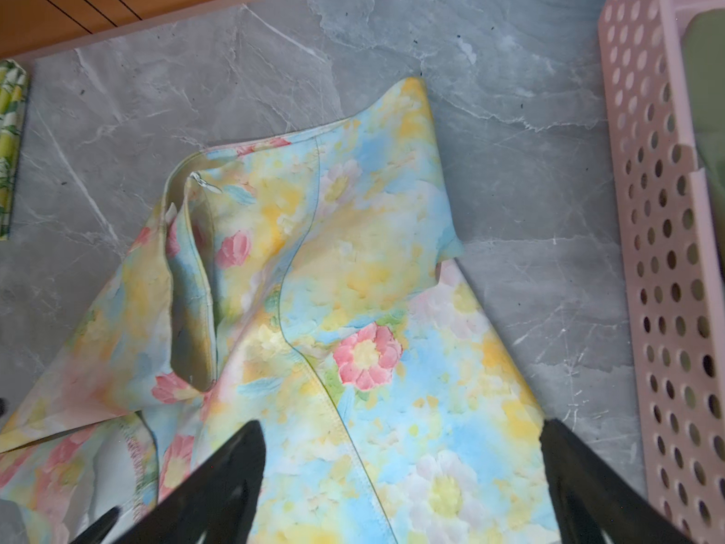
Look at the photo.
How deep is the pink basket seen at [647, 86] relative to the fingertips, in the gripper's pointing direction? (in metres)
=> 0.123m
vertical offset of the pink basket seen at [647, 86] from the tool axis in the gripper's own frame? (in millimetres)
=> 90mm up
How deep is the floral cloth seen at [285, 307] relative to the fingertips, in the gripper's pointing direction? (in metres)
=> 0.124m
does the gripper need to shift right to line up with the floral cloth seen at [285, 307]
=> no
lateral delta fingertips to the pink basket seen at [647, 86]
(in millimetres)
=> 133mm right
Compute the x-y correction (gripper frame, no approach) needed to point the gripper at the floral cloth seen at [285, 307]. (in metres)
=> 0.082m left and 0.041m down
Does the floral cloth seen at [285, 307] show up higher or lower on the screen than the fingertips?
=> higher
